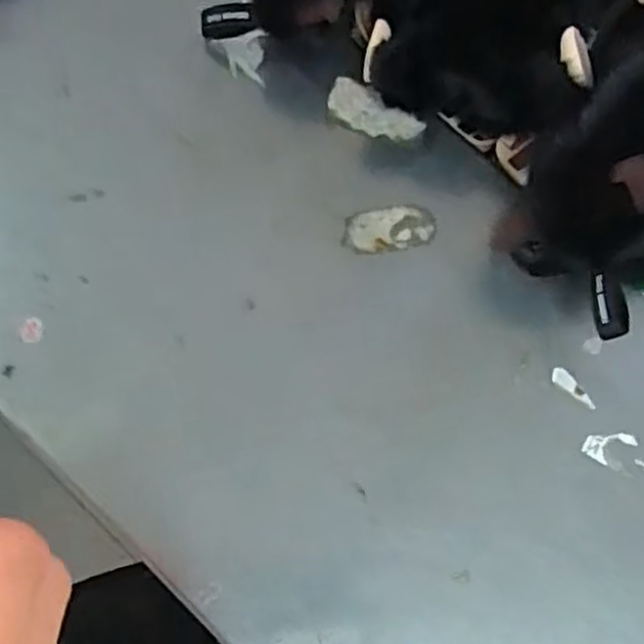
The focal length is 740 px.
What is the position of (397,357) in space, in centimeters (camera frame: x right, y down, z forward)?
(3.4, 1.6, 32.5)

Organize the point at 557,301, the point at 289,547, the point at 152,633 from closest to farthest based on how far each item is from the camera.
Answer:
1. the point at 289,547
2. the point at 557,301
3. the point at 152,633

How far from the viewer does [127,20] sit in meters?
0.395

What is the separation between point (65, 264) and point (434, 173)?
0.571 ft

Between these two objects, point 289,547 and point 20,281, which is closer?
point 289,547

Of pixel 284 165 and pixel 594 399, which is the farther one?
pixel 284 165

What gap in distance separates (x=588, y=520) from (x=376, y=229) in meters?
0.161

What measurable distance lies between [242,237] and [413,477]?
133mm

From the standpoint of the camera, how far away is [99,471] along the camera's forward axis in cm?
31.6

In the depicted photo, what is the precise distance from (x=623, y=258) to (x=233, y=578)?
0.677ft

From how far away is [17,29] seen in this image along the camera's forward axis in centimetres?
39.7

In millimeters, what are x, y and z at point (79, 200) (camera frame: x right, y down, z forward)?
(-110, -54, 352)

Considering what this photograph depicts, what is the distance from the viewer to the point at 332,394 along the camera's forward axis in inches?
12.74

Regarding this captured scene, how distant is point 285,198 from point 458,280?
0.291 ft

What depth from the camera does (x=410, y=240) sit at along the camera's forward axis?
345 millimetres

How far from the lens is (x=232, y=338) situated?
331 mm

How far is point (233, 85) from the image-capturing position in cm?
38.1

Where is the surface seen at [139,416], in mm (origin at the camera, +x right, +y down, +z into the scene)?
(-79, 42, 324)

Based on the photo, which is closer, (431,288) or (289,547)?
(289,547)

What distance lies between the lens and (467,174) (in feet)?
1.168

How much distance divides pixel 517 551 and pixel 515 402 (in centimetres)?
6.5

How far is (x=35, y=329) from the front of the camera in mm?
333

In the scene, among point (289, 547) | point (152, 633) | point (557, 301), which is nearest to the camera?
point (289, 547)
